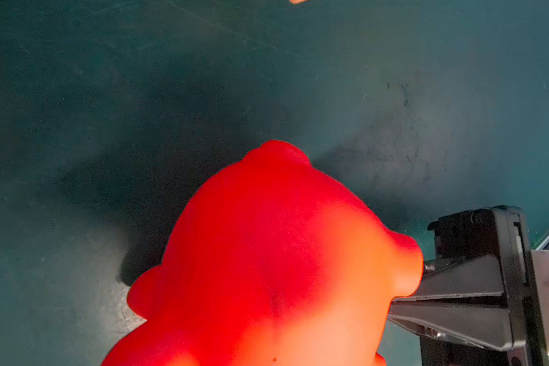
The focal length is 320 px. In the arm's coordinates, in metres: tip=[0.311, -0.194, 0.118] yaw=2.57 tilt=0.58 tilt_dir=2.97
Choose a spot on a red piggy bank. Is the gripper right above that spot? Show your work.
Red piggy bank: pixel (268, 294)
Where the gripper would land: (280, 340)
Gap right in the picture ~ -0.001 m
Gap up in the picture ~ 0.012 m
Picture right, in the arm's axes = (cos(yaw), sin(yaw)) = (cos(2.57), sin(2.57)) = (-0.841, 0.541)
Picture up, in the arm's axes = (-sin(yaw), cos(yaw)) = (-0.541, -0.841)
Move = gap right * picture right + gap up * picture up = -0.001 * (-0.841, 0.541) + 0.012 * (-0.541, -0.841) = (-0.006, -0.011) m
New position = tip + move = (0.311, -0.194) + (-0.006, -0.011) = (0.305, -0.205) m
Distance to move = sqrt((-0.006)**2 + (-0.011)**2) = 0.013 m
Lined up (within 0.02 m)? 0.013 < 0.02, so yes
